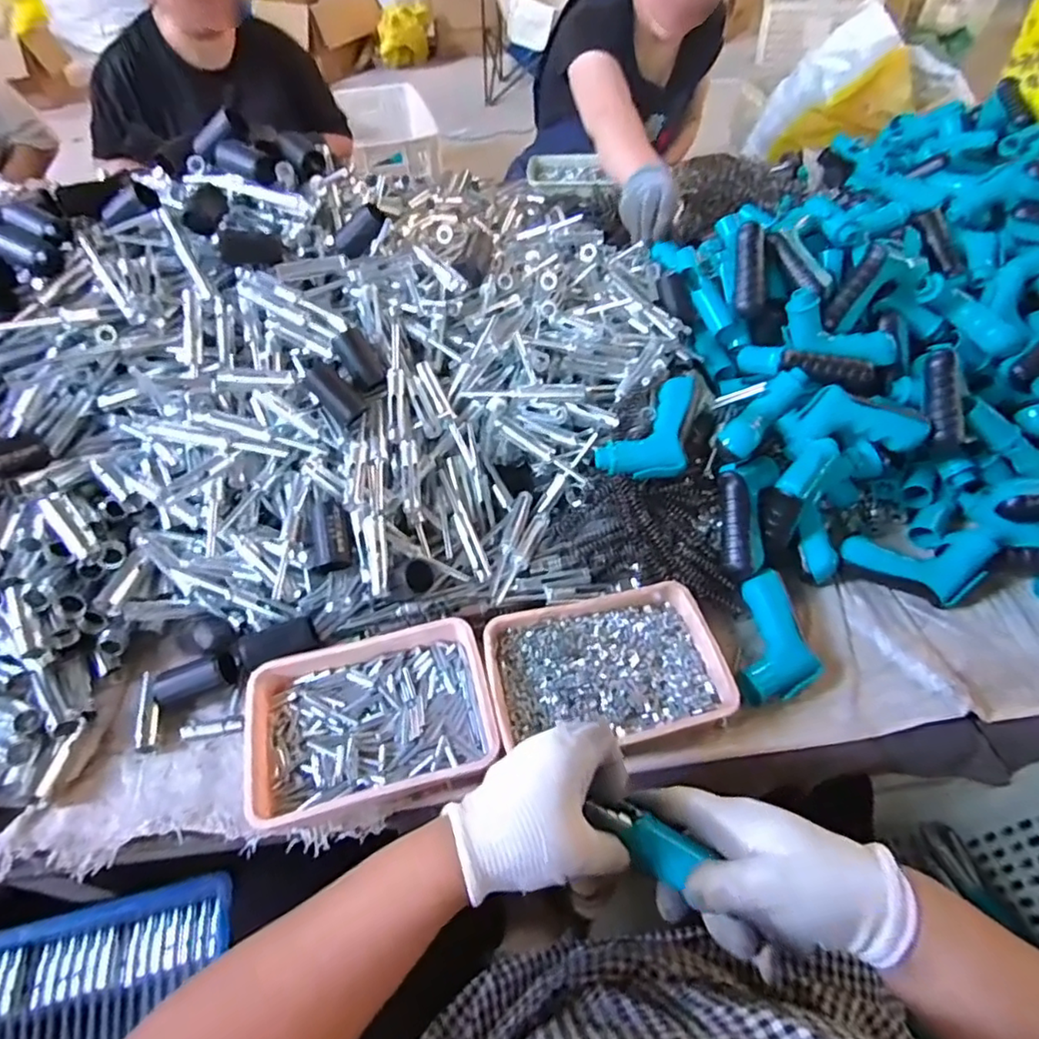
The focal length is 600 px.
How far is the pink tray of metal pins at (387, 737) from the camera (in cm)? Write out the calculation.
Edge pixels: (243, 757), (491, 696)
True size ≈ 22.1 cm
Size in the image = √((491 - 243)² + (757 - 696)²) = 255 px
Distance = focal length · true size / size in the image = 600 · 22.1 / 255 = 52.0 cm
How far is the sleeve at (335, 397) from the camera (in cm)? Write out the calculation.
Edge pixels: (309, 367), (359, 418)
True size ≈ 7.0 cm
Size in the image = √((359 - 309)² + (418 - 367)²) = 71 px
Distance = focal length · true size / size in the image = 600 · 7.0 / 71 = 59.2 cm
